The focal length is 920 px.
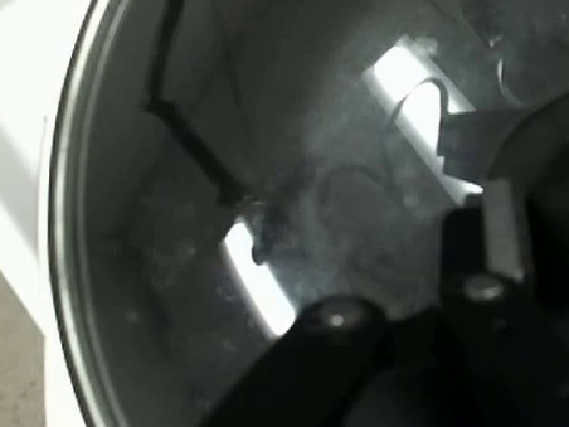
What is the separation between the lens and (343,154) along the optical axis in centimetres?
21.2

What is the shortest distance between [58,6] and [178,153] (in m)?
0.130

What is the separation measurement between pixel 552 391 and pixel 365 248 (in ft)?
0.373

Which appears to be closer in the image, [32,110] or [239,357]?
[239,357]

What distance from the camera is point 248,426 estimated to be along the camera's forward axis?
10.3 cm

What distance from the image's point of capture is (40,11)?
0.327 m

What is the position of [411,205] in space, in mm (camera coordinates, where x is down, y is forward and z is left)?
(-2, 205, -28)

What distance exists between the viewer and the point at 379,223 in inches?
8.16

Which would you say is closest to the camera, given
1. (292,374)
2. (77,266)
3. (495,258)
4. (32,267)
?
(292,374)

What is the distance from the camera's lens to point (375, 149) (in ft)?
0.686

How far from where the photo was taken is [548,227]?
0.150 m

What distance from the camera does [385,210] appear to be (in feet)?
0.679

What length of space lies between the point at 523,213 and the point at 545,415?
0.059 metres

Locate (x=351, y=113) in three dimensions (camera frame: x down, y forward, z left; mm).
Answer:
(-23, 212, -15)

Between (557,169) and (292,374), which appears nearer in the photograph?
(292,374)

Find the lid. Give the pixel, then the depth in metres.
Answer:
(275, 61), 0.217 metres

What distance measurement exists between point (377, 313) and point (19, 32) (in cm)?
24.3

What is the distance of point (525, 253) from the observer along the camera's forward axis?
13.4cm
